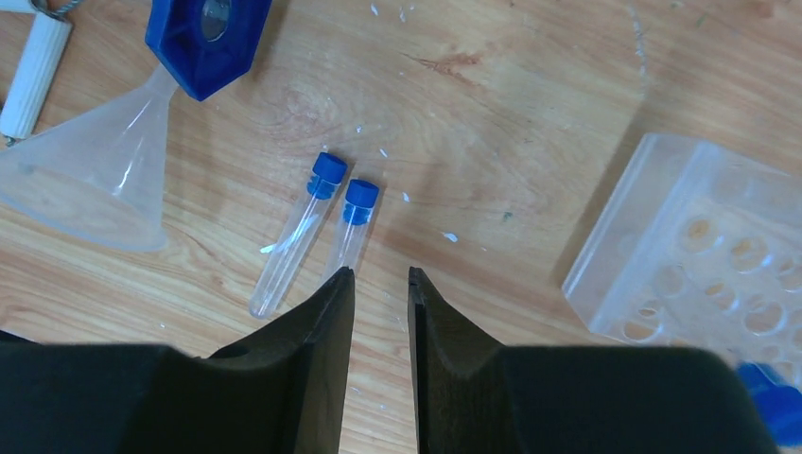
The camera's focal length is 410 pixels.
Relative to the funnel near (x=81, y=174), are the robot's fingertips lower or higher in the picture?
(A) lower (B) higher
(A)
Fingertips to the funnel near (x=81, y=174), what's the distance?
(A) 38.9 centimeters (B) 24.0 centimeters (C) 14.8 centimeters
(C)
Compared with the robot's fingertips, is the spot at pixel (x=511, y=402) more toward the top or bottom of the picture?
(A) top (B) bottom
(B)
